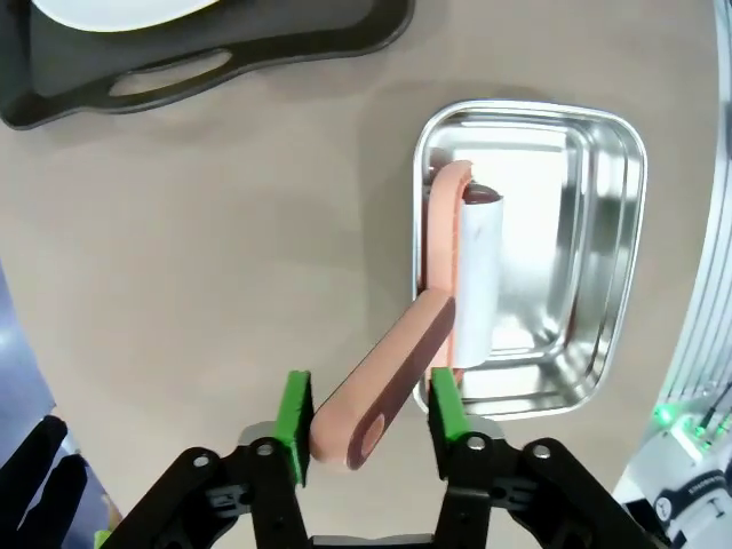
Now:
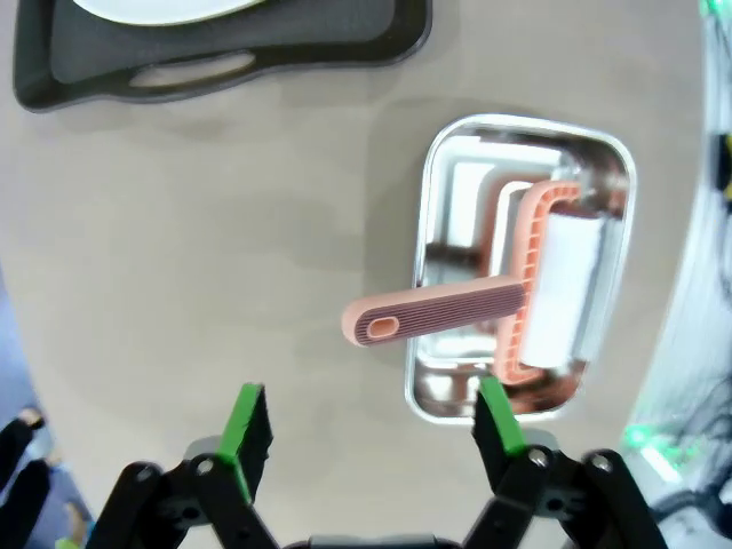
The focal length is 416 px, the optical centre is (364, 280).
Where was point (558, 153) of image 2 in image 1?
[564, 134]
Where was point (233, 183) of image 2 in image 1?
[223, 187]
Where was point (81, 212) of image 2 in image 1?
[76, 226]
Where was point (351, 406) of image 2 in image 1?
hidden
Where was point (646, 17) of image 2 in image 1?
out of view
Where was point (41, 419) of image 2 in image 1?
hidden
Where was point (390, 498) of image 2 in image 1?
[408, 493]
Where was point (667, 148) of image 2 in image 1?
[682, 120]
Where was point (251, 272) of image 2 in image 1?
[248, 277]
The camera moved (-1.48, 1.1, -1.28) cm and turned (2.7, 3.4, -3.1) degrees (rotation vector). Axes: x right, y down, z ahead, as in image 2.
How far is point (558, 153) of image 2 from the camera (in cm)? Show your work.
Same point in image 1: (564, 134)
Lens distortion: too large to triangulate
Estimated depth ≈ 24.5 cm
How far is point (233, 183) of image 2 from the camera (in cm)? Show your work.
Same point in image 1: (223, 187)
Lens distortion: too large to triangulate
Estimated depth ≈ 25.3 cm
